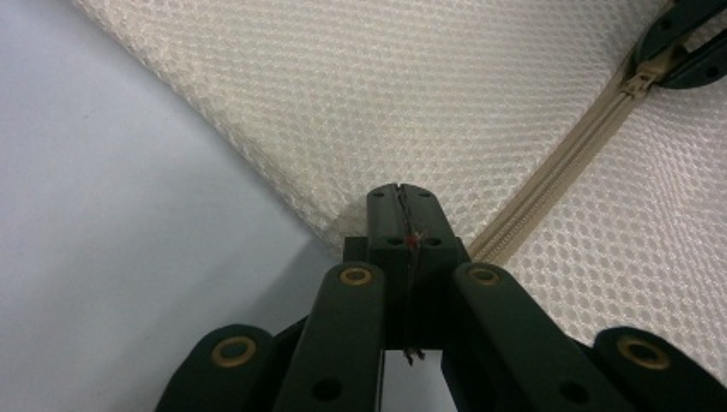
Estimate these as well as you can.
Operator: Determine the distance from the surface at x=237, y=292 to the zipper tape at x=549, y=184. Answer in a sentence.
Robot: The direct distance between the surface at x=237, y=292 and the zipper tape at x=549, y=184 works out to 10.2 centimeters.
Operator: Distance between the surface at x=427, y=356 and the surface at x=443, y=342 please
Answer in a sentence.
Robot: distance from the surface at x=427, y=356 to the surface at x=443, y=342 is roughly 2.5 centimeters
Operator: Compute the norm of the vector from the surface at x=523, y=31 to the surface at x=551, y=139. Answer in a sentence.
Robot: The real-world distance between the surface at x=523, y=31 and the surface at x=551, y=139 is approximately 4.7 centimeters.
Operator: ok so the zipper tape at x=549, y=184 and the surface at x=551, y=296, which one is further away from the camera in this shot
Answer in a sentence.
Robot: Looking at the zipper tape at x=549, y=184 and the surface at x=551, y=296, the one further back is the zipper tape at x=549, y=184.
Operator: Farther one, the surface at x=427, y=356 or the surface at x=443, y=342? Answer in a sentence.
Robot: Comparing how far the surface at x=427, y=356 and the surface at x=443, y=342 are from the camera, the farther is the surface at x=427, y=356.
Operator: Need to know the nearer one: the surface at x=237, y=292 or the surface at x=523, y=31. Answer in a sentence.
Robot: Measured from the camera, the closer of the surface at x=237, y=292 and the surface at x=523, y=31 is the surface at x=237, y=292.
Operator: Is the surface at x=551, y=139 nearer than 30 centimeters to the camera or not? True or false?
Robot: true
